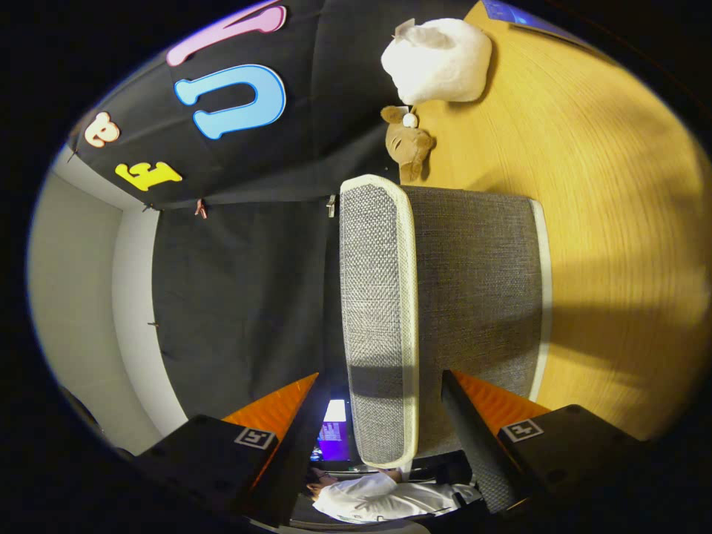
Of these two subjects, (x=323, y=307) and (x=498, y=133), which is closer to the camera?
(x=498, y=133)

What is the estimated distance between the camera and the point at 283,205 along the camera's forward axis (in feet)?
3.657

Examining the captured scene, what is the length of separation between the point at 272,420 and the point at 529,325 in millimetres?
200

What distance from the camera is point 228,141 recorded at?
66.4cm

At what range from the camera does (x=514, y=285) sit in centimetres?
16.3

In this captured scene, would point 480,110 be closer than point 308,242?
Yes

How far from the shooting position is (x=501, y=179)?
9.06 inches

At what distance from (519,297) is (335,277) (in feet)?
3.001

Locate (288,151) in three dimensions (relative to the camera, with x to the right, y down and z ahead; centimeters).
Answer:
(-26.3, -49.4, 79.7)

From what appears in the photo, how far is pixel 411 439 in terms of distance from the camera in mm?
119

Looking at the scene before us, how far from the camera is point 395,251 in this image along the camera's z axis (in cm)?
13.4

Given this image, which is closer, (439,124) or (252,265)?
(439,124)

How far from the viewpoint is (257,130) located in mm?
638

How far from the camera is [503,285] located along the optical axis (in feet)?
0.529

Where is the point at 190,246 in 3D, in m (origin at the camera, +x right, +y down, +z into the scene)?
(-0.935, -0.139, 1.133)

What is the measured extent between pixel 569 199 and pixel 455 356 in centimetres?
17.7

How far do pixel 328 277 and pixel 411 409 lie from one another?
94.4 cm
